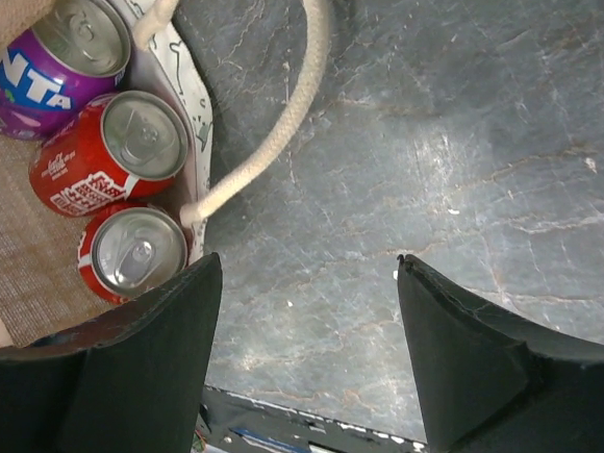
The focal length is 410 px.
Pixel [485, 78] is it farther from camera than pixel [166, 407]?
Yes

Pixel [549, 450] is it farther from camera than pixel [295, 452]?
No

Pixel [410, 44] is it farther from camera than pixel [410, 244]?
No

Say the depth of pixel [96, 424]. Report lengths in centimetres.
6.6

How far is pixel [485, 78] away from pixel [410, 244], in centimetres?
9.2

